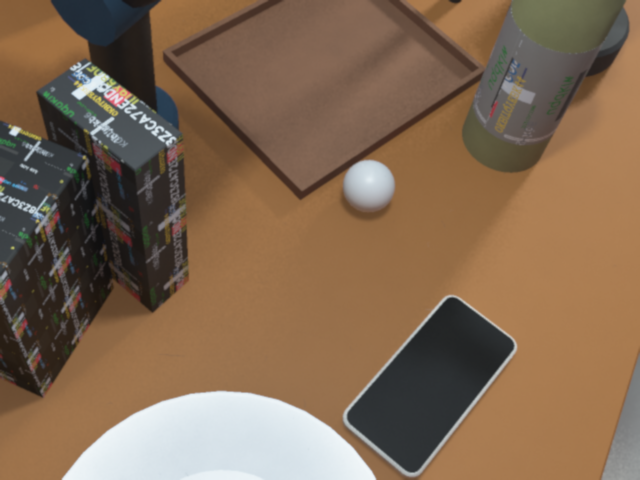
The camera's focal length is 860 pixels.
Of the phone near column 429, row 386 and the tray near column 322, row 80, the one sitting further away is the tray.
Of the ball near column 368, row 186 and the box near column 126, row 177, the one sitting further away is the ball.
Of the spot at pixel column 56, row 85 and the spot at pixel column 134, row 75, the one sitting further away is the spot at pixel column 134, row 75.
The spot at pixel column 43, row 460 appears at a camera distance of 23.0 inches.
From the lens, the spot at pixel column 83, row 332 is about 24.8 inches away.
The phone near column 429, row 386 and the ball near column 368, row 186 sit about 6.5 inches from each other.
